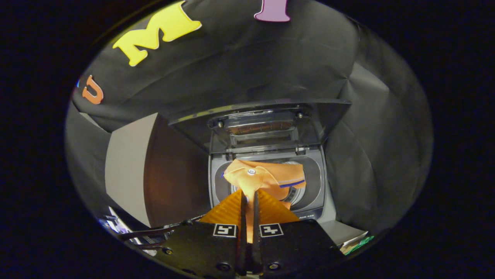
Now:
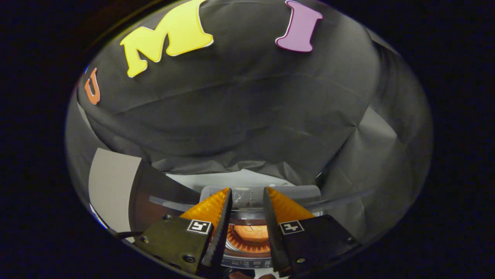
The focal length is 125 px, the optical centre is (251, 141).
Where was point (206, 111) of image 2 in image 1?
[208, 78]
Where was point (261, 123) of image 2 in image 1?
[258, 81]
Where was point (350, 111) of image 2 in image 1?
[338, 66]
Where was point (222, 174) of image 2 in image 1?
hidden
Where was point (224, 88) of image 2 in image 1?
[220, 56]
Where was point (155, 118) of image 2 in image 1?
[162, 95]
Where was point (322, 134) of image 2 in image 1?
[317, 87]
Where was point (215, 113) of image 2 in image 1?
[215, 78]
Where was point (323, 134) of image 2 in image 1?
[318, 87]
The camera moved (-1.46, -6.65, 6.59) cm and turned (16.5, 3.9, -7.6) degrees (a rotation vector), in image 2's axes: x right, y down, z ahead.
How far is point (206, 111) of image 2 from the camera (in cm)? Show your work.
Same point in image 1: (208, 78)
Lens distortion: too large to triangulate
Depth by eye ≈ 44.0 cm
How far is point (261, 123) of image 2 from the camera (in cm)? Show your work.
Same point in image 1: (258, 81)
Lens distortion: too large to triangulate
Depth by eye ≈ 50.1 cm
